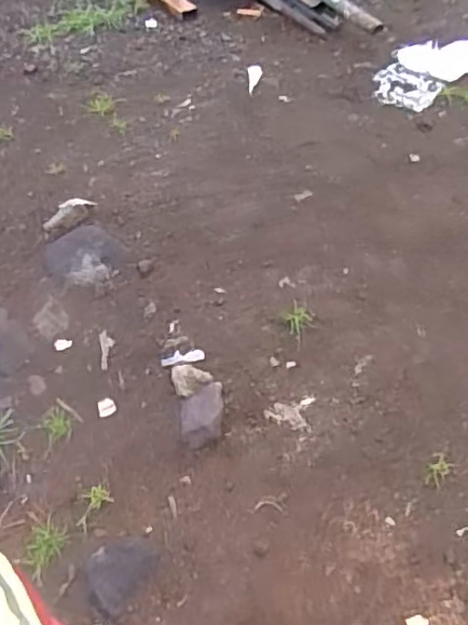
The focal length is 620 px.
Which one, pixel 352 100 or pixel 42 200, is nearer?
pixel 42 200

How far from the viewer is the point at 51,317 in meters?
1.55

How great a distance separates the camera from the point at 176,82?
6.873 ft

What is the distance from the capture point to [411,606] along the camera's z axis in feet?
3.92

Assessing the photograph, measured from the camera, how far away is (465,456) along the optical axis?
4.369 feet

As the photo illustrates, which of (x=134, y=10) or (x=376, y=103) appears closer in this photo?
(x=376, y=103)

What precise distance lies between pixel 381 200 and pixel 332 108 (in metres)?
0.42

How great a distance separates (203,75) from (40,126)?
57.6 cm

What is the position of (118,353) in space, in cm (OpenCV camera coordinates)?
(-27.7, 9.7, 150.5)

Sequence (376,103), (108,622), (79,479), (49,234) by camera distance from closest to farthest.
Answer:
(108,622) → (79,479) → (49,234) → (376,103)

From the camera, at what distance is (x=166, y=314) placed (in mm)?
1540

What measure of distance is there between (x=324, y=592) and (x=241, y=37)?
71.21 inches

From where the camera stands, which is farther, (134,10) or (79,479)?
(134,10)

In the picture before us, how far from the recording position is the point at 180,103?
1.97 meters

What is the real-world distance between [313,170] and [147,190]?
1.532ft

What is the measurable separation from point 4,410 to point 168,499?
445mm

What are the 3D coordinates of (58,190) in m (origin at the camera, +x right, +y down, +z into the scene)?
(-0.495, -0.344, 1.750)

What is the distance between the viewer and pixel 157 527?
50.93 inches

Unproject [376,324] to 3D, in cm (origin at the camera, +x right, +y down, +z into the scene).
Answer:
(33.7, 2.7, 147.6)

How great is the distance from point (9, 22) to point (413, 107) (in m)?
1.50

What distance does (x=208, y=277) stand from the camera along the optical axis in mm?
1581

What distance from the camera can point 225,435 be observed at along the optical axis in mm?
1368

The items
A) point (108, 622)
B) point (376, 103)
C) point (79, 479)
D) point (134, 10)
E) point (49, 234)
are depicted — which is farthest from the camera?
point (134, 10)
